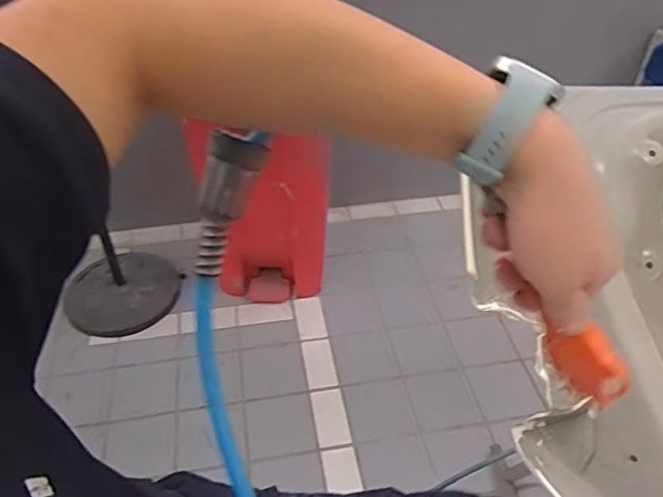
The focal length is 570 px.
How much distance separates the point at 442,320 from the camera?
6.769ft

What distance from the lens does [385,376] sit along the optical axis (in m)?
1.884

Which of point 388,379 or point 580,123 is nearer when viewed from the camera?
point 580,123

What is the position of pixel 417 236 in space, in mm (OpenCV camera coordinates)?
(359, -51, 2371)

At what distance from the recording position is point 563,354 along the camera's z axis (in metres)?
0.375

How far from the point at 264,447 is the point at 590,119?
1350 millimetres

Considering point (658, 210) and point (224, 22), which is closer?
point (224, 22)

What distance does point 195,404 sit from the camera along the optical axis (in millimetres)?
1776

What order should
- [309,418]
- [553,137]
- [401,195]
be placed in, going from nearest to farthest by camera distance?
[553,137], [309,418], [401,195]

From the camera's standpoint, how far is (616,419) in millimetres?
541

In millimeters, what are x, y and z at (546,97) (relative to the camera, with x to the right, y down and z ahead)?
(107, -75, 285)

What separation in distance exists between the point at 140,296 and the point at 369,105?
1.858 metres

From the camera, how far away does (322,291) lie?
2166 mm

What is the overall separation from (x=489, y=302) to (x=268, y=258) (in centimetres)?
142.0

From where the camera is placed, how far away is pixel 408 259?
2.293m

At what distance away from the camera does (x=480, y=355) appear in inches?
76.40

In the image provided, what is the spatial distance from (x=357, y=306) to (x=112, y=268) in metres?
0.924

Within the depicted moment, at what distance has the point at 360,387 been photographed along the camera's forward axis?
185.9 centimetres

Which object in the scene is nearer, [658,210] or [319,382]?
[658,210]

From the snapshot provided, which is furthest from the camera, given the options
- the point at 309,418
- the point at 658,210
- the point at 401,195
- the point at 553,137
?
the point at 401,195

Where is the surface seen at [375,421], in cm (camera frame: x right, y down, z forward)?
(13.6, 53.7, 177.0)

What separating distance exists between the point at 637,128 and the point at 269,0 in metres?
0.528

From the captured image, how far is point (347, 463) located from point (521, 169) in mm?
1544
